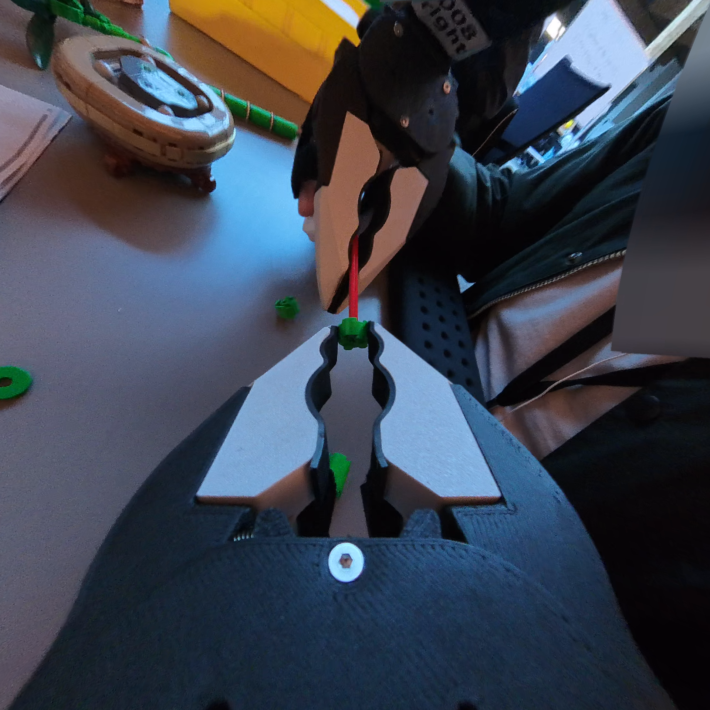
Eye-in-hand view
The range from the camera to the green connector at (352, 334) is 15 centimeters.
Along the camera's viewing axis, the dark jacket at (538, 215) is 33 centimeters out.
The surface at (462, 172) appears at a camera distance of 31 centimeters.
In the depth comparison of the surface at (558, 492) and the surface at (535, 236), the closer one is the surface at (558, 492).
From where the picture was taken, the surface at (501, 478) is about 7 centimeters away.
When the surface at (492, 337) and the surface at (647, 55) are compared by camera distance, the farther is the surface at (647, 55).
